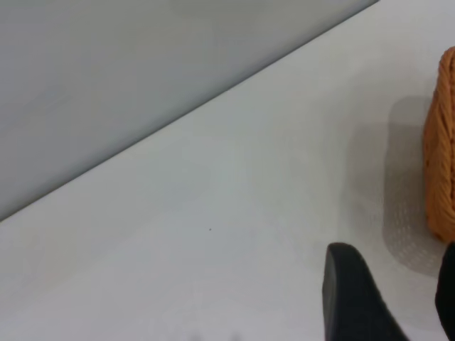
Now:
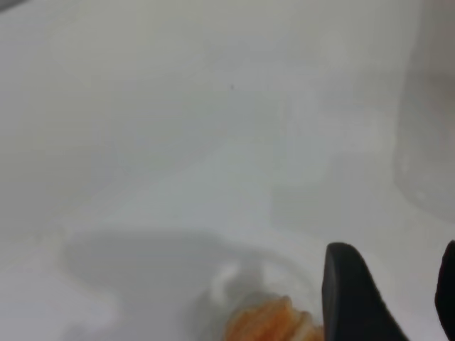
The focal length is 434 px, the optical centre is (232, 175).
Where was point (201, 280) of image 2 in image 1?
out of view
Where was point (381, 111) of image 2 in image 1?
[325, 238]
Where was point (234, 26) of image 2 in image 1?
[211, 188]
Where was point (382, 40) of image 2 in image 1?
[320, 185]
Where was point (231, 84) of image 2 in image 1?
[211, 231]
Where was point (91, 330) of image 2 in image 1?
out of view
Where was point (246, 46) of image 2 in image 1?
[220, 201]
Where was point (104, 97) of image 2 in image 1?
[119, 252]
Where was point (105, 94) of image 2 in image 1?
[120, 250]
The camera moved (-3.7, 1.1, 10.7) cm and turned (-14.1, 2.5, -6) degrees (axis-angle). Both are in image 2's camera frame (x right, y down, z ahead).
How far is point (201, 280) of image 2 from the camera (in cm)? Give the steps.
In image 1: out of view, so can't triangulate
Estimated depth ≈ 26.6 cm
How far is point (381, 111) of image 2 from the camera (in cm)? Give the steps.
In image 1: (325, 238)
Lens distortion: small
With the camera's turn undone = (325, 238) rotated by (14.1, -2.5, 6) degrees = (303, 139)
Disparity in x = 303 - 381 = -78 px
Pixels from centre = 303 - 232 = 71 px
Depth = (focal length * move right - pixels from centre * move ahead) / disparity = (434 * (-3.7) - 71 * 10.7) / (-78) = (-1605.8 - 759.7) / (-78) = -2365.5 / (-78) = 30.3 cm
